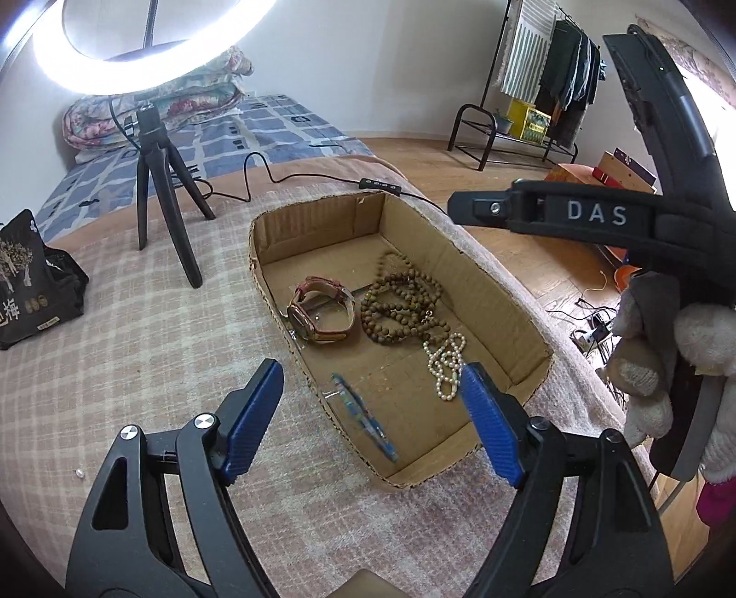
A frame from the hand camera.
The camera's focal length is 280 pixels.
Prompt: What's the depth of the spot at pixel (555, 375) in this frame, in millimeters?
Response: About 250 millimeters

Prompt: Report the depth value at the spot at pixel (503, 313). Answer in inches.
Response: About 9.3 inches

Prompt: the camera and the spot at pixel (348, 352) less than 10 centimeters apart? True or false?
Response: False

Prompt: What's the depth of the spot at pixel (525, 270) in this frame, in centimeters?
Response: About 93.7 centimeters

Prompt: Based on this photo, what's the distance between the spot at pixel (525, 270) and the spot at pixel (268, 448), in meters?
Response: About 1.021 meters

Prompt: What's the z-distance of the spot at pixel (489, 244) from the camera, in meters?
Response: About 1.010 meters

